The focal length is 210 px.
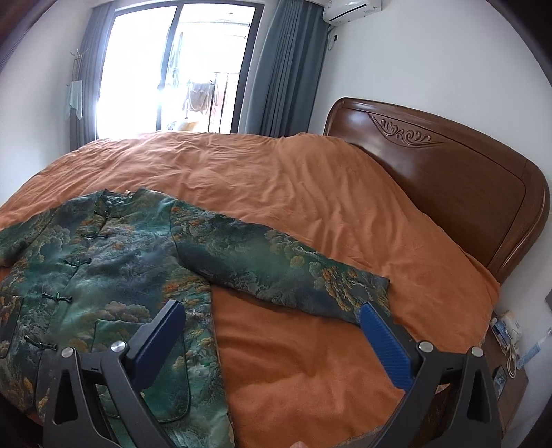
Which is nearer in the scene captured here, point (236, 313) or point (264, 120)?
point (236, 313)

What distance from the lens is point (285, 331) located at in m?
0.30

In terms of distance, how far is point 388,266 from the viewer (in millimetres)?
479

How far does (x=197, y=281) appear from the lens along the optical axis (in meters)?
0.35

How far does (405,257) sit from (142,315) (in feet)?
2.02

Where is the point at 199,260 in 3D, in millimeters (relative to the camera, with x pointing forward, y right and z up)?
(366, -131, -41)

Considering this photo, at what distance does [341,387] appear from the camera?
0.760 feet

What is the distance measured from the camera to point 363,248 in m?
0.53

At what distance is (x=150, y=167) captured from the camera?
716mm

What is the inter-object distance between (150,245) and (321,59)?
2.61 metres

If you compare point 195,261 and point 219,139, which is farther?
point 219,139

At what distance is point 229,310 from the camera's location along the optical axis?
0.32 metres

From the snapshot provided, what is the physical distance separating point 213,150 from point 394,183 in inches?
38.47

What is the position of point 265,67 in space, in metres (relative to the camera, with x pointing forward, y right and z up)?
(1.741, -0.072, 1.825)

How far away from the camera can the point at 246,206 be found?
59.3cm

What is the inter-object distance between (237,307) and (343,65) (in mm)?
2261

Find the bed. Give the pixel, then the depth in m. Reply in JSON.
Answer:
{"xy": [311, 206], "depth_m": 0.680}

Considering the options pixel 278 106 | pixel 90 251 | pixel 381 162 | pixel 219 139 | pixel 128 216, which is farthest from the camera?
pixel 278 106
